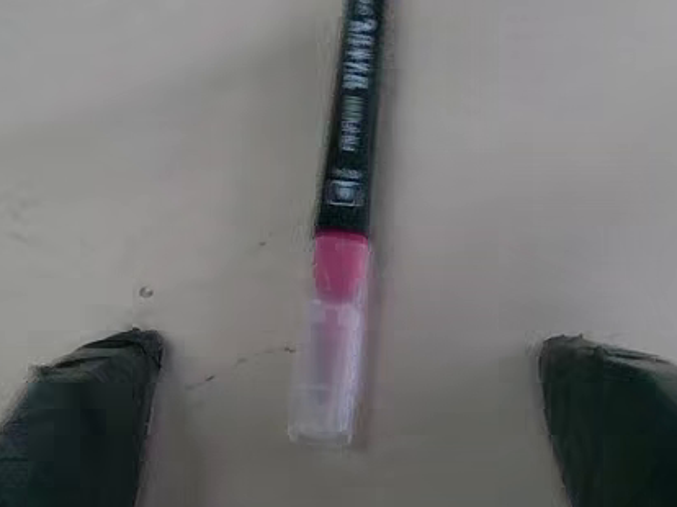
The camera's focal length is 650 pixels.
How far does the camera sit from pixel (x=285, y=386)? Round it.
about 9 cm
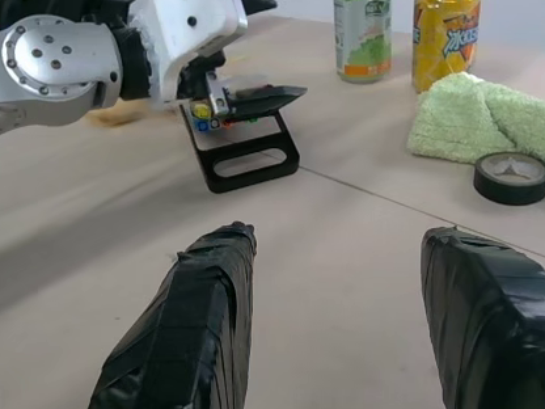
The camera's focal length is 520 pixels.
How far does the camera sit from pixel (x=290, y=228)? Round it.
about 36 cm
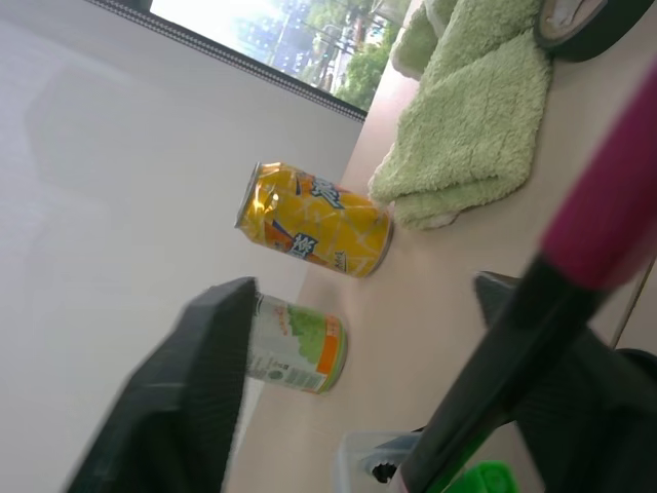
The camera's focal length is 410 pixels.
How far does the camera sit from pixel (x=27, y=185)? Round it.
about 54 cm
